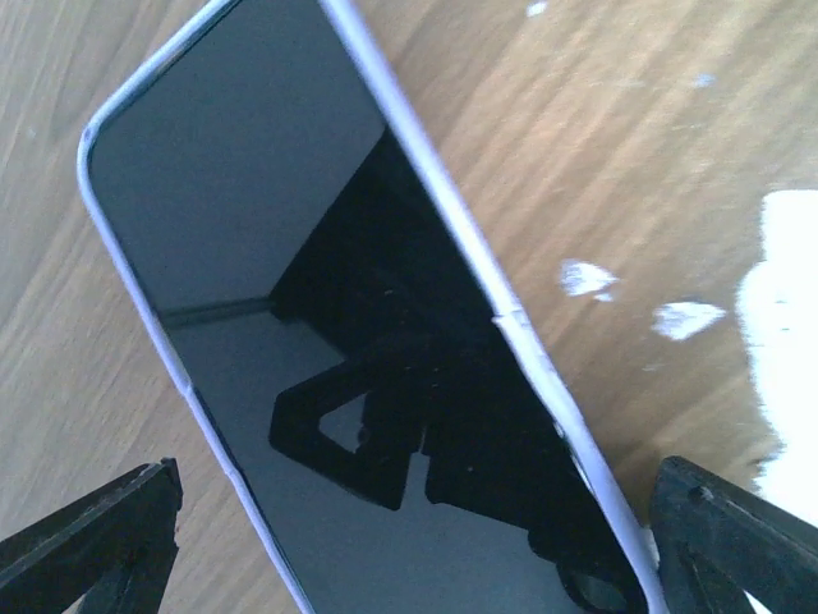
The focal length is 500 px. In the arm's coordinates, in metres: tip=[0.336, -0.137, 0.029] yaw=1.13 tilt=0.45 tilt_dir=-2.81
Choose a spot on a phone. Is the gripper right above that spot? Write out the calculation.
Phone: at (387, 415)
Spot straight below the gripper: (435, 457)
Error right in the image ≈ -0.012 m
Error up in the image ≈ 0.009 m
Image right, in the arm's axes = (cos(yaw), sin(yaw)) = (cos(1.13), sin(1.13)) = (0.427, 0.904)
Image up, in the arm's axes = (-sin(yaw), cos(yaw)) = (-0.904, 0.427)
Move = error right · image right + error up · image up = -0.012 · (0.427, 0.904) + 0.009 · (-0.904, 0.427) = (-0.013, -0.007) m
New position = tip + move = (0.336, -0.137) + (-0.013, -0.007) = (0.323, -0.144) m
Distance to move = √((-0.013)² + (-0.007)²) = 0.015 m
Lined up (within 0.02 m)? 0.015 < 0.02, so yes
